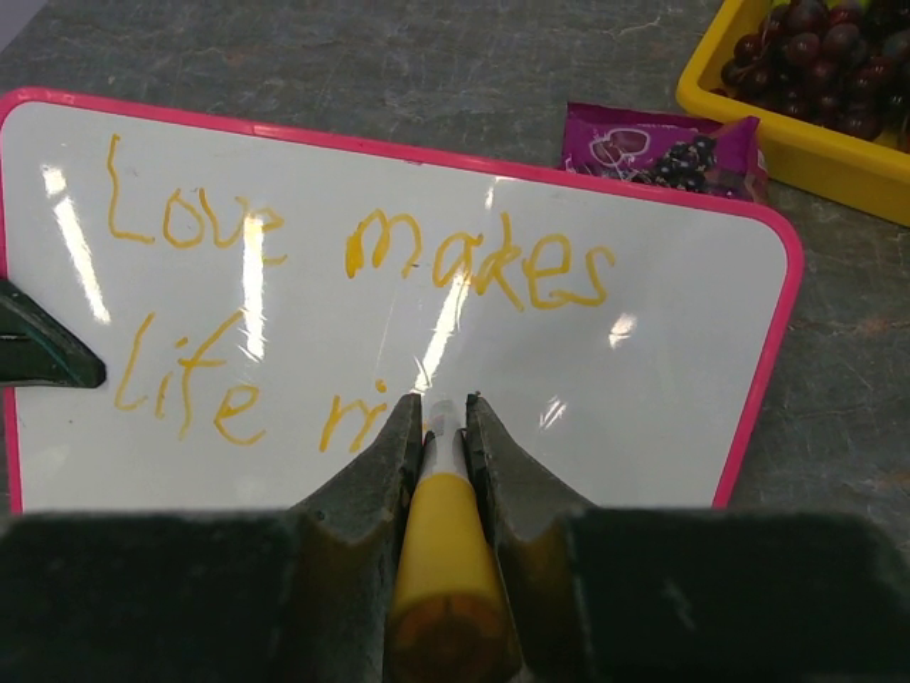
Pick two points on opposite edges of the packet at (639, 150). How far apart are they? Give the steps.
Actual span ≈ 12.5 cm
Edge pixels: (564, 144), (762, 160)
Apparent span = √((762 - 564)² + (160 - 144)²) = 199 px
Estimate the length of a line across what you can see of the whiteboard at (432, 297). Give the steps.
Actual span ≈ 33.9 cm
Edge pixels: (37, 300), (793, 295)
Apparent span = √((793 - 37)² + (300 - 295)²) = 756 px
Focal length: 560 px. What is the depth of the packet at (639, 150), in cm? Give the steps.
Depth = focal length × actual span / apparent span = 560 × 12.5 / 199 = 35.2 cm
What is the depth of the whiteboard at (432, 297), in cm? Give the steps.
Depth = focal length × actual span / apparent span = 560 × 33.9 / 756 = 25.1 cm
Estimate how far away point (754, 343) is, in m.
0.23
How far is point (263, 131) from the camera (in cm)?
23.3
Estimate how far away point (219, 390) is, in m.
0.27
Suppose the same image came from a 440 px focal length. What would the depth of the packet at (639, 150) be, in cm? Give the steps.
Depth = focal length × actual span / apparent span = 440 × 12.5 / 199 = 27.6 cm
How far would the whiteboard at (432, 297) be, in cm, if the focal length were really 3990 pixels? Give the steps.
Depth = focal length × actual span / apparent span = 3990 × 33.9 / 756 = 178.9 cm
